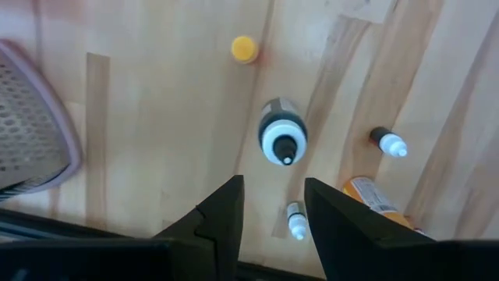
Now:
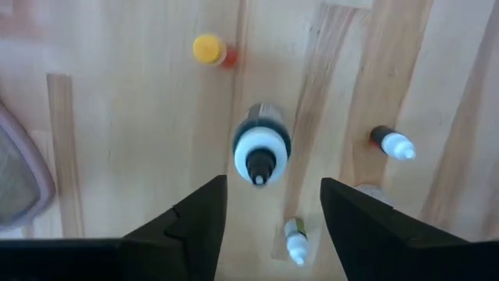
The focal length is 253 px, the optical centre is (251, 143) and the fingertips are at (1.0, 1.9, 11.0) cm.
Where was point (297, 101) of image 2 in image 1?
[309, 99]
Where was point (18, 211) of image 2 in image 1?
[50, 175]
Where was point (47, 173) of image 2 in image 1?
[78, 143]
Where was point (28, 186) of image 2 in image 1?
[61, 153]
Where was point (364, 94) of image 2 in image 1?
[368, 97]
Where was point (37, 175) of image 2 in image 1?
[69, 144]
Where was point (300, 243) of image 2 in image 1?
[301, 222]
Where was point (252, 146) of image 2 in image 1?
[279, 134]
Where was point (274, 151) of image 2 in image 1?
[296, 139]
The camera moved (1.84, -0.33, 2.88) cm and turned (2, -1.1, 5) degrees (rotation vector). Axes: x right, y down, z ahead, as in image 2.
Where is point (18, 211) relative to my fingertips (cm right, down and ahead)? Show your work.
Same point in image 1: (50, 175)
Lens distortion: small
Corrected for the turn = (50, 175) rotated by (-2, 1.1, -5) degrees = (60, 201)
Shift in x = 60 − 18 = 42 px
Pixels from centre = 60 − 251 = -191 px
Depth = (focal length × move right − pixels from centre × move ahead) / shift = (253 × 1.84 − (-191) × 2.88) / 42 = (465.52 − (-550.08)) / 42 = 1015.6 / 42 = 24.2 cm
Right of the camera ≈ -22.6 cm
Down from the camera ≈ 6.6 cm
Offset = (right, down, depth) − fingertips = (-22.6, 6.6, 24.2) − (1.0, 1.9, 11.0) = (-23.6, 4.7, 13.2) cm
If I closed now, would that point be between the fingertips? no
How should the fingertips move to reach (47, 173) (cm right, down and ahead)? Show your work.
Same point in image 1: (78, 143)
Lens distortion: small
Corrected for the turn = (78, 143) rotated by (-2, 1.1, -5) degrees = (86, 166)
Shift in x = 86 − 47 = 39 px
Pixels from centre = 86 − 251 = -165 px
Depth = (focal length × move right − pixels from centre × move ahead) / shift = (253 × 1.84 − (-165) × 2.88) / 39 = (465.52 − (-475.2)) / 39 = 940.72 / 39 = 24.1 cm
Right of the camera ≈ -19.7 cm
Down from the camera ≈ 3.0 cm
Offset = (right, down, depth) − fingertips = (-19.7, 3.0, 24.1) − (1.0, 1.9, 11.0) = (-20.7, 1.1, 13.1) cm
If I closed now, would that point be between the fingertips? no
